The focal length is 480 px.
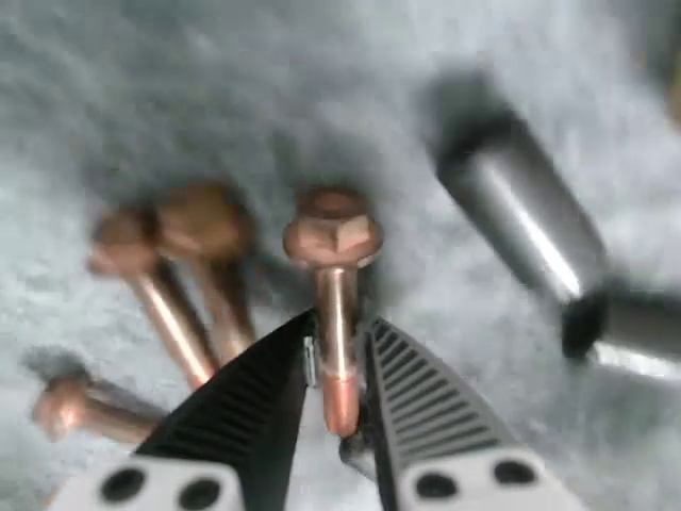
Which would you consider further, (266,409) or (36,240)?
(36,240)

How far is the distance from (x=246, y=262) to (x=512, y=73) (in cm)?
7.4

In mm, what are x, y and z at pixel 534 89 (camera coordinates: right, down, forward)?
(37, -31, 91)

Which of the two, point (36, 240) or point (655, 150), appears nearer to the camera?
point (655, 150)

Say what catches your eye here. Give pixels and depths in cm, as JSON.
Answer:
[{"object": "copper bolt", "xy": [331, 279], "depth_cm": 10.6}, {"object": "loose bolts", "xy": [164, 311], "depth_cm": 12.5}]

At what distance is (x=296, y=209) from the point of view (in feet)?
0.355

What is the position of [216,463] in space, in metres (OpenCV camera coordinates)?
(-0.020, 0.035, 0.081)

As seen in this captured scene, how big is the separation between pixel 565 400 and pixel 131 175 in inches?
5.00

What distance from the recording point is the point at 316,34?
89mm

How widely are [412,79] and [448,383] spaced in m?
0.060

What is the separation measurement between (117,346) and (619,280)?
0.134m

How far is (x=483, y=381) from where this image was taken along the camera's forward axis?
0.443 feet

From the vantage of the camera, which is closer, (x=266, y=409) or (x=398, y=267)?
(x=266, y=409)

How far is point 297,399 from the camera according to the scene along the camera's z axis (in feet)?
0.369

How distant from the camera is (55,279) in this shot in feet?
0.413

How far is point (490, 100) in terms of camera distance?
0.094 m

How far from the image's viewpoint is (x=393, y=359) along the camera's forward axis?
0.353ft

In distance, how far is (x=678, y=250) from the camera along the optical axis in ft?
0.348
